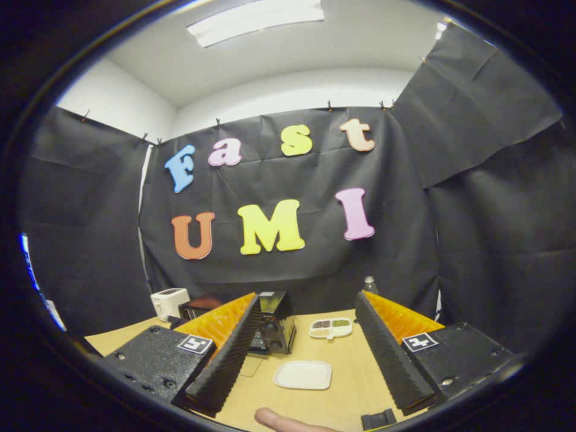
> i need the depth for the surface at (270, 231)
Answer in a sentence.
Looking through the camera, the surface at (270, 231) is about 1.043 m away.
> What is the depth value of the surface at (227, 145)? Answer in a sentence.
In camera coordinates, the surface at (227, 145) has a depth of 1.184 m.
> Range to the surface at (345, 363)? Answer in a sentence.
From the viewpoint of this photo, the surface at (345, 363) is 0.363 m away.
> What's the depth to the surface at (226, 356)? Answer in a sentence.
The distance from the camera to the surface at (226, 356) is 0.065 m.
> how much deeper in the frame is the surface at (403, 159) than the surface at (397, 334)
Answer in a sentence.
The distance from the camera to the surface at (403, 159) exceeds that to the surface at (397, 334) by 0.925 m.
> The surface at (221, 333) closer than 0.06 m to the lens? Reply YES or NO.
NO
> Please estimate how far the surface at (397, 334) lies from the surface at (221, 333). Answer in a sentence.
The estimated distance from the surface at (221, 333) to the surface at (397, 334) is 0.101 m.
